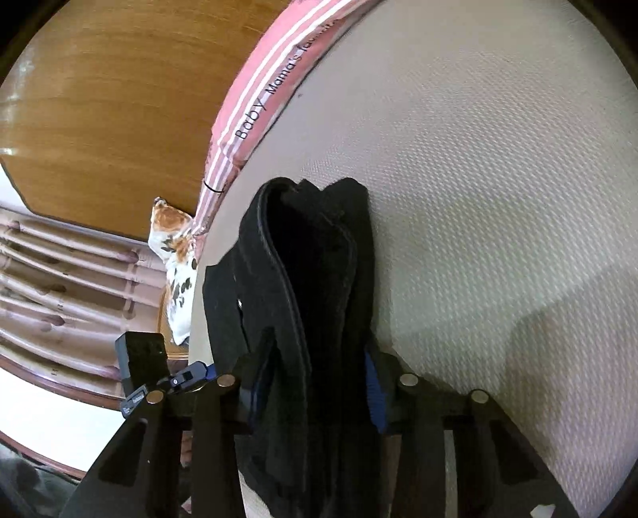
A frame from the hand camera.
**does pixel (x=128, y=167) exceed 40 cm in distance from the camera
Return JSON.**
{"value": true}

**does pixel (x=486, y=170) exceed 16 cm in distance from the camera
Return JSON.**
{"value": false}

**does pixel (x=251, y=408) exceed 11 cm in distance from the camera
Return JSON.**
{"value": false}

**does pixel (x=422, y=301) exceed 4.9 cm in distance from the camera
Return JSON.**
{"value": true}

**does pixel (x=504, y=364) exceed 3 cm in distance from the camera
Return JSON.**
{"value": true}

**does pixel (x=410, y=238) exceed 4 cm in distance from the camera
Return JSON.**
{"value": true}

